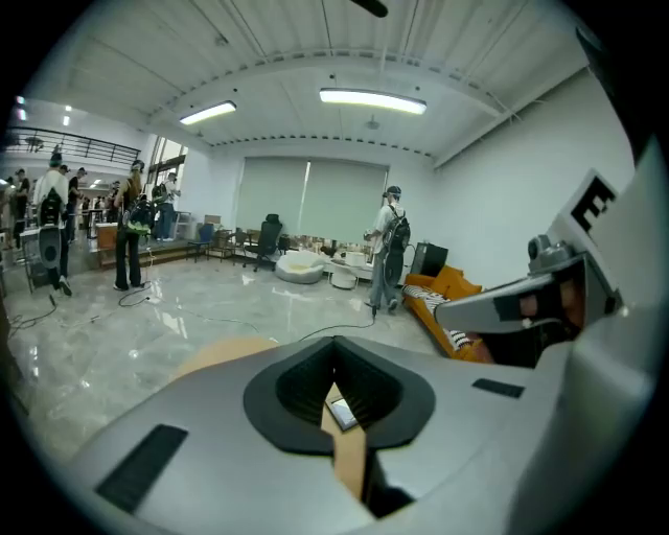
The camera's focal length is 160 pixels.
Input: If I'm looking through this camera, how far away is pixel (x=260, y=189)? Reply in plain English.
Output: Seen from the camera, pixel (x=260, y=189) lies at a depth of 3321 mm.
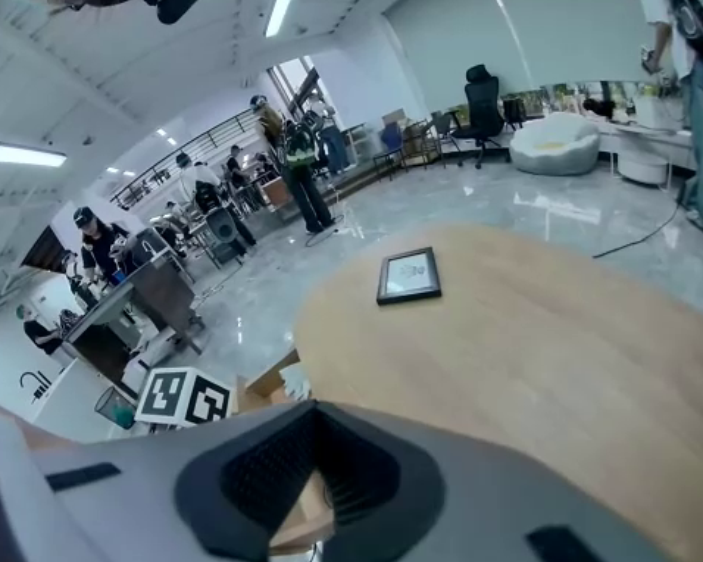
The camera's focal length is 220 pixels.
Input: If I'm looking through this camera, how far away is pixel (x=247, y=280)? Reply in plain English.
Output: Seen from the camera, pixel (x=247, y=280) lies at a depth of 2146 mm.
